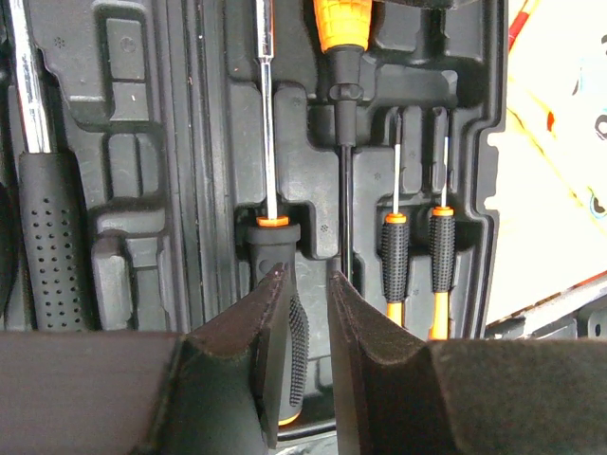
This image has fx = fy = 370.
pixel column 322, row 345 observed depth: 7.5 inches
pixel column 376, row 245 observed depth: 7.3 inches
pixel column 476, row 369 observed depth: 1.3 inches
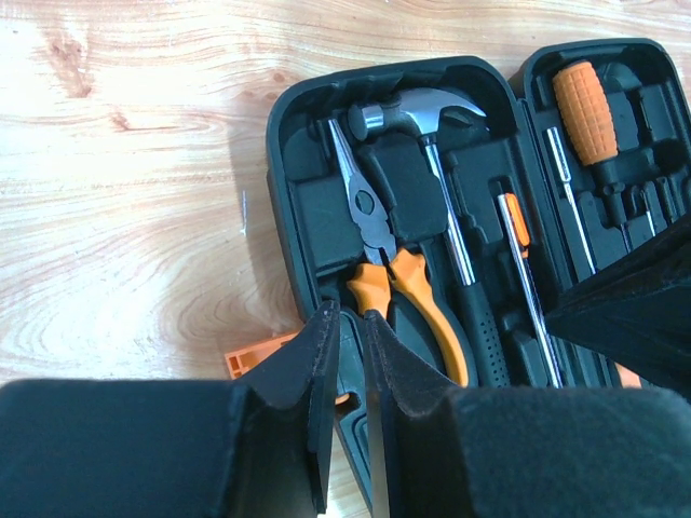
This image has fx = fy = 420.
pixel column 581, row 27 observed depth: 12.0 inches
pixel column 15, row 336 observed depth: 6.6 inches
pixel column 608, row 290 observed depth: 7.1 inches
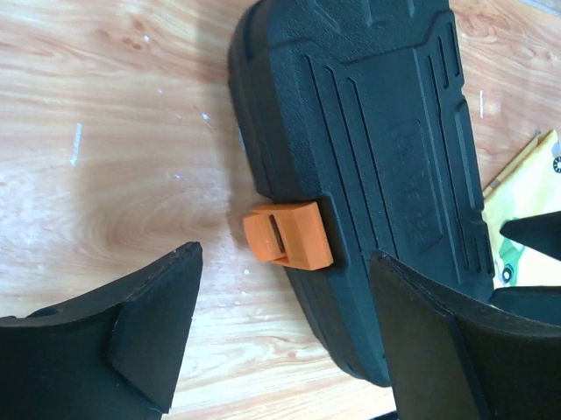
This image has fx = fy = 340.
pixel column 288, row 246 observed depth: 7.5 inches
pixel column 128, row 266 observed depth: 7.6 inches
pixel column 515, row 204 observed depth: 14.1 inches
